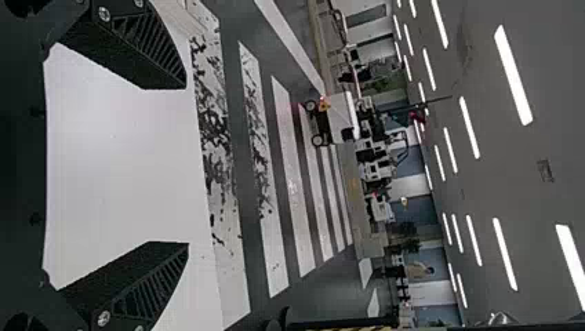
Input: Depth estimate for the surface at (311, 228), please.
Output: Around 369.7 centimeters
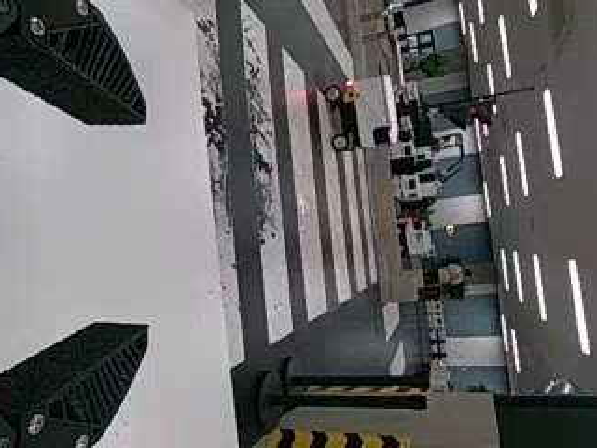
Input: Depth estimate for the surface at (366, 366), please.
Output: Around 493.6 centimeters
